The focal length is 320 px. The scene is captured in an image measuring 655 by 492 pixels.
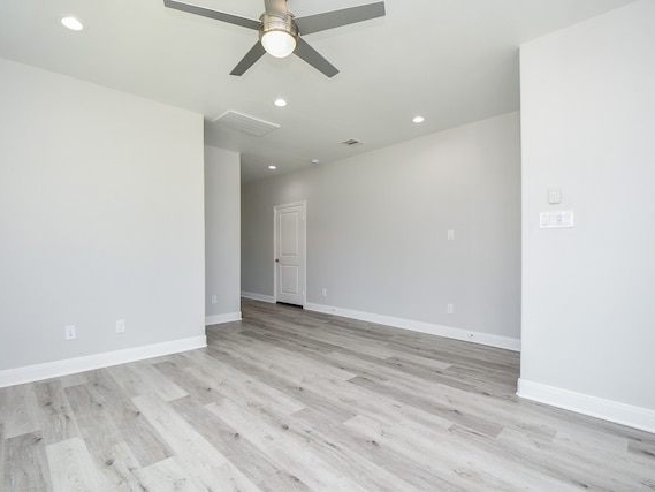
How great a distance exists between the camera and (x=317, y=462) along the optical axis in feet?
5.39

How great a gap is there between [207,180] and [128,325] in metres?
2.37

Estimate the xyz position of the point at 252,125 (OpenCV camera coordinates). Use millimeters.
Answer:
(-903, -1447, 3790)

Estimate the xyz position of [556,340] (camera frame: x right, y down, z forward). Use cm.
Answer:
(162, 67, 231)

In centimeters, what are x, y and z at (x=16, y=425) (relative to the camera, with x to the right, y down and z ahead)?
(-193, 112, 192)

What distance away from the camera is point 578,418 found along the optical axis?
2.13m

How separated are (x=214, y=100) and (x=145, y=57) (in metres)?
0.79

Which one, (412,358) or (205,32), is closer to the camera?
(205,32)

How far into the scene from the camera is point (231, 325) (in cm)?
463

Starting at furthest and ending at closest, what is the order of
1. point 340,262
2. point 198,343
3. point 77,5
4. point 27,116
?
point 340,262
point 198,343
point 27,116
point 77,5

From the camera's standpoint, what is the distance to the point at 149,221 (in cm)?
322

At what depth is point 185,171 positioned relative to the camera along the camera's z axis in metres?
3.49

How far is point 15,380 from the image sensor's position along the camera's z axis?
2493 millimetres

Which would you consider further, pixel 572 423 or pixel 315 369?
pixel 315 369

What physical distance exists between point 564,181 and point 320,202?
12.9 feet

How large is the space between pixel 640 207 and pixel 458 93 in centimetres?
181

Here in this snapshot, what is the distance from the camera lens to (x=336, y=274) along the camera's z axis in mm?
5503

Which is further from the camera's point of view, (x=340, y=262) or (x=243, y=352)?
(x=340, y=262)

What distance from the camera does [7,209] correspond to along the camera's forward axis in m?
2.51

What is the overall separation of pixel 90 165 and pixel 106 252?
819mm

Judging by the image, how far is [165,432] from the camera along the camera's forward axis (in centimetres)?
188

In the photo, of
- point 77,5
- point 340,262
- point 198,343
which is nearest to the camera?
point 77,5

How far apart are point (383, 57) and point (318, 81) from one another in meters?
0.62
